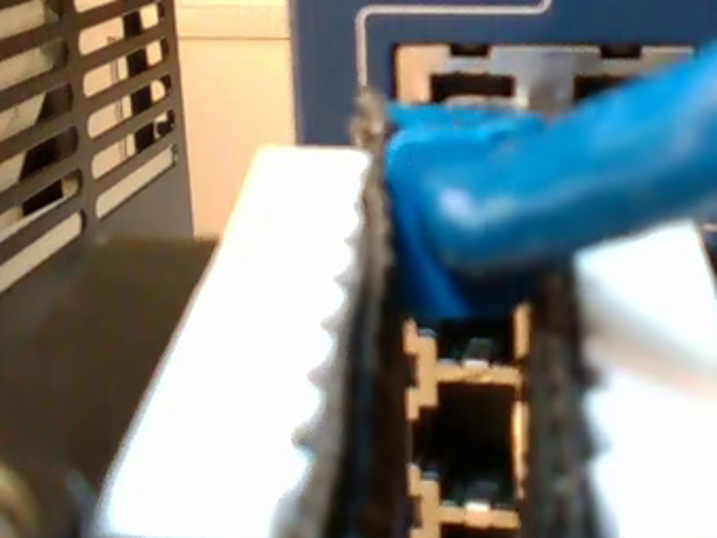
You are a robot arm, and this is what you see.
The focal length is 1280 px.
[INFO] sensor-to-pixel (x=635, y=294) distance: 8.7 cm
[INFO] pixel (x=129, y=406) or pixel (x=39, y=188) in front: pixel (x=129, y=406)
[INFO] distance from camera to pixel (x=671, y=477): 6.9 cm
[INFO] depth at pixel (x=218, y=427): 7.5 cm
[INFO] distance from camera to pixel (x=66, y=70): 44.7 cm
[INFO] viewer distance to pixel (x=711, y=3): 10.7 cm
